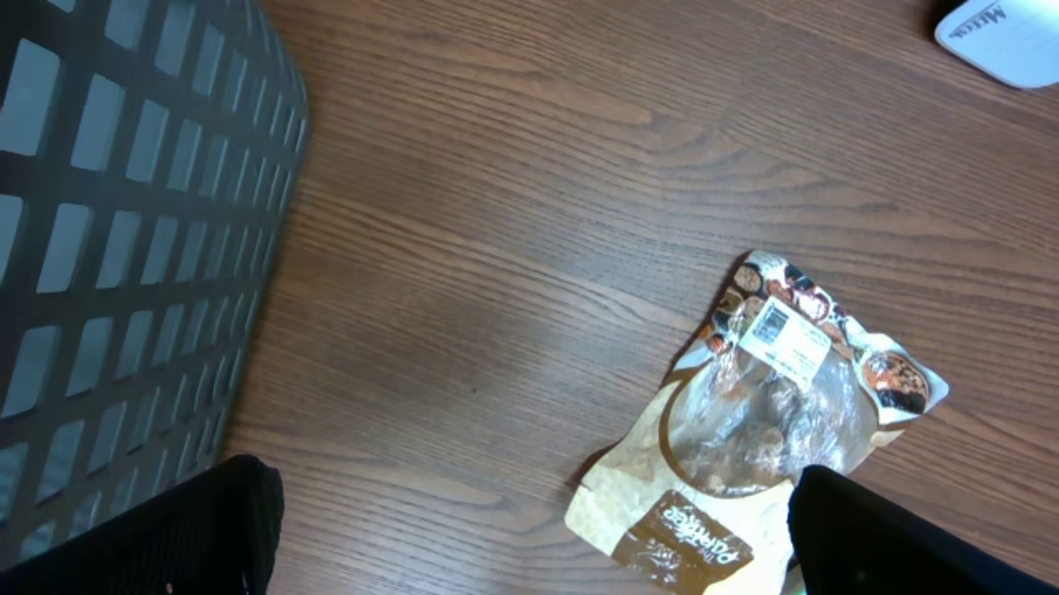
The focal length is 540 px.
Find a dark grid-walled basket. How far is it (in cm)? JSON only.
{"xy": [156, 126], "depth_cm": 18.2}
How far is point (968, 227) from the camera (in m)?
0.380
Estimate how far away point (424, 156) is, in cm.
36.3
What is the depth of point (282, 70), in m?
0.273
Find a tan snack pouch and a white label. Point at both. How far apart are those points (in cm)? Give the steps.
Tan snack pouch: at (791, 390), depth ~ 34.4 cm
White label: at (785, 341), depth ~ 34.7 cm
Gap in the image plane ~ 3.2 cm
Depth gap = 34.7 - 34.4 = 0.3 cm
Distance = sqrt(gap in the image plane**2 + depth gap**2) = sqrt(3.2**2 + 0.3**2) = 3.2 cm
